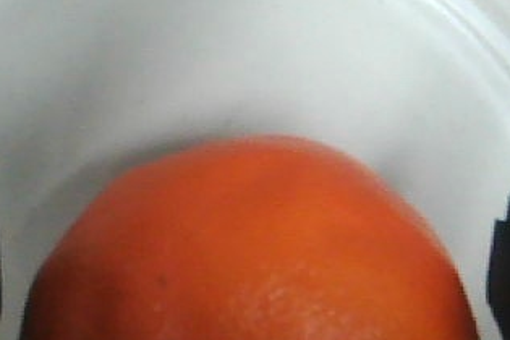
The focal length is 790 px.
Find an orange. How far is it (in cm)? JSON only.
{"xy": [250, 319], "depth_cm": 9.1}
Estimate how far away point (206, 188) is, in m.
0.11
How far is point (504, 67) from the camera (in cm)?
17.7
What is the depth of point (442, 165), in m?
0.17
